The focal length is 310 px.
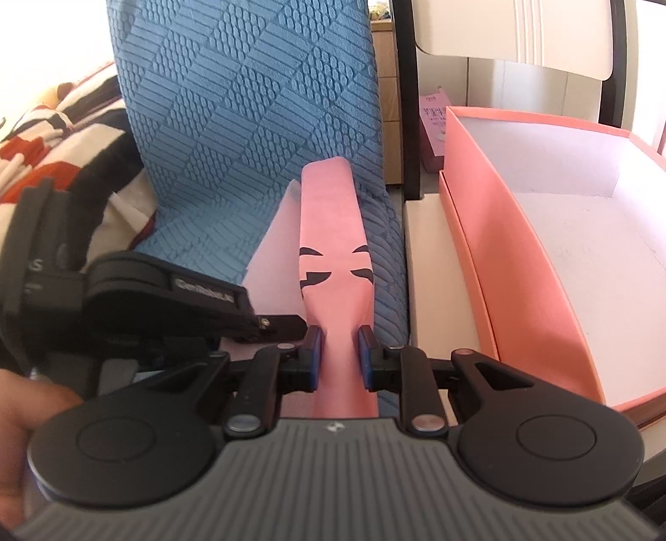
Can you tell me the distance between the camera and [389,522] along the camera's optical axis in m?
0.034

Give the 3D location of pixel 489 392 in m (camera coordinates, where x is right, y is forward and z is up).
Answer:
(0.037, 0.064, -0.029)

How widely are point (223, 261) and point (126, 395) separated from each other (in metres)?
0.329

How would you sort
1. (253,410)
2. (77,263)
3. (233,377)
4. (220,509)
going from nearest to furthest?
(220,509)
(253,410)
(233,377)
(77,263)

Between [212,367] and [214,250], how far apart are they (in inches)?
13.14

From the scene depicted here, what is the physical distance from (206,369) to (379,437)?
0.052 m

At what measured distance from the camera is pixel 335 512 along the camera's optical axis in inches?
1.44

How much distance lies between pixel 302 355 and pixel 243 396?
3.4cm

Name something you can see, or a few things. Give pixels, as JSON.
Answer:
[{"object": "chair", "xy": [513, 34]}, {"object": "pink box", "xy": [522, 266]}]

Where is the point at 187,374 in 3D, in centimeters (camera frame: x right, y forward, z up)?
(-4.1, 7.9, -3.0)

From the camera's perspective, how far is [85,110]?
0.754 meters

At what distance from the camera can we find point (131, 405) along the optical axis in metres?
0.056

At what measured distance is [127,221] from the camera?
1.328ft

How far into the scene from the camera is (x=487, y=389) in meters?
0.066

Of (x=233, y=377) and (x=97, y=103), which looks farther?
(x=97, y=103)

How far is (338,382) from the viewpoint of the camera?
0.123 m

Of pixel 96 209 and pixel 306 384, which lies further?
pixel 96 209

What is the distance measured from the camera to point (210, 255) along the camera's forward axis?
0.384 m
